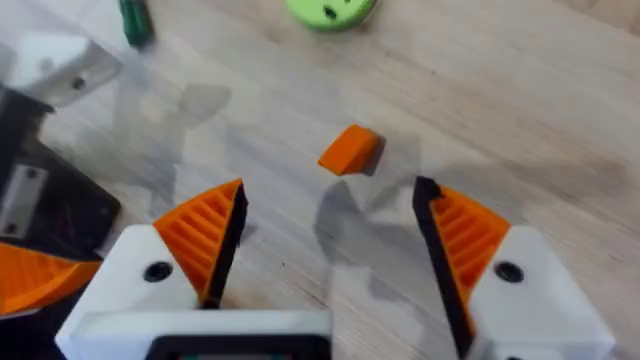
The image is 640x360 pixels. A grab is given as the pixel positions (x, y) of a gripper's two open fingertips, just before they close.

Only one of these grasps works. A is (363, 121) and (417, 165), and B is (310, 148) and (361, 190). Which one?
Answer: B

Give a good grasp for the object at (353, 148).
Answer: [[304, 147], [383, 171]]

